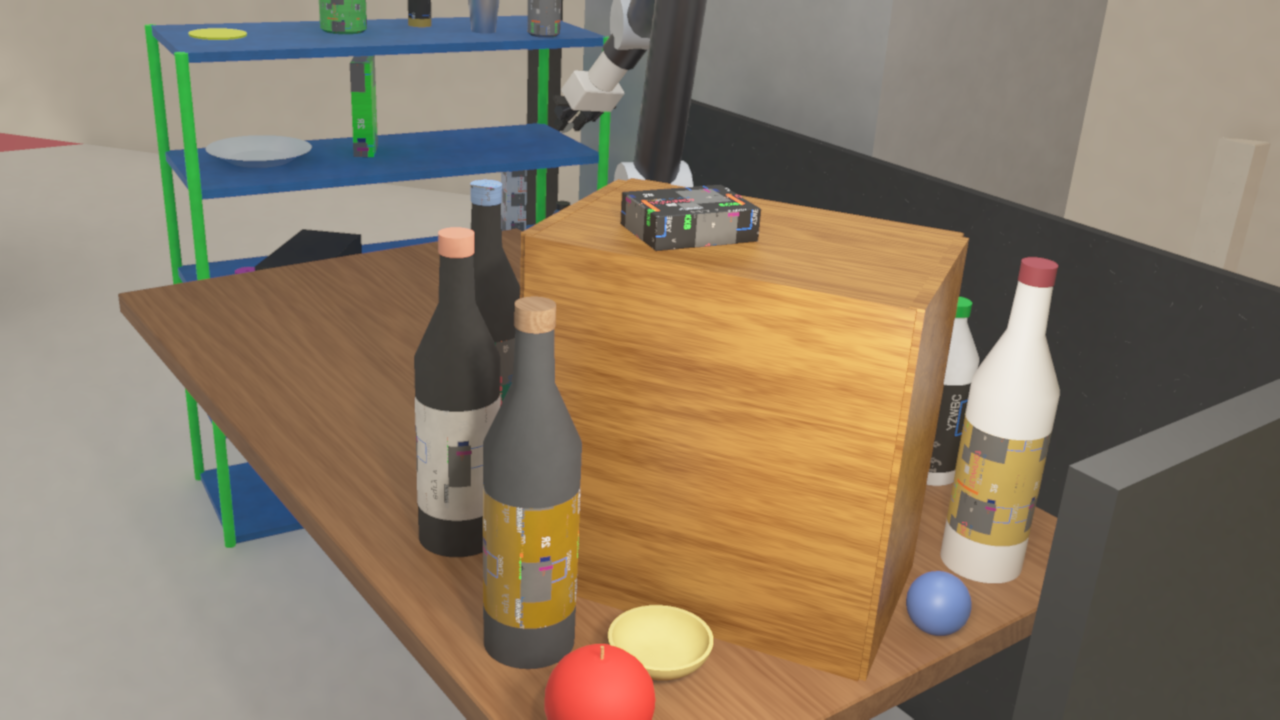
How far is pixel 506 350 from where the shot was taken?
1.20 metres

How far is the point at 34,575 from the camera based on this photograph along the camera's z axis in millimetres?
2196

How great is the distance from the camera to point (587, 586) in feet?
3.46

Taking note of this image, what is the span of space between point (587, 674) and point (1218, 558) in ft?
1.57

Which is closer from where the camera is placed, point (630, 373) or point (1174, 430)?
point (1174, 430)

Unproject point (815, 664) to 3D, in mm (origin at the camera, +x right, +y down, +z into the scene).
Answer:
(144, 250, 987)

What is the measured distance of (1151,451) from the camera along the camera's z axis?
0.44 m

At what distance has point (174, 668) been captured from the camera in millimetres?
1981

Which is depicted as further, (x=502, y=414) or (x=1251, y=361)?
(x=1251, y=361)

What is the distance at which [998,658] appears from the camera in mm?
1787

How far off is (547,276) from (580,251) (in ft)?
0.13

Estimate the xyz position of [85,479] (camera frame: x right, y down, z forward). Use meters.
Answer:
(-1.158, 0.250, 2.512)

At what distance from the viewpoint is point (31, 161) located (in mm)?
4645

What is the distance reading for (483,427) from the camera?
3.497 ft

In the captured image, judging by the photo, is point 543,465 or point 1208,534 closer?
point 1208,534

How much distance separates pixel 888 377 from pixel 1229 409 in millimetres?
398

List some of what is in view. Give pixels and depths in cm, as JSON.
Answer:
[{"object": "ball", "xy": [938, 603], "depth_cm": 100.9}]

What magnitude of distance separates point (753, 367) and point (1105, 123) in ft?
10.96
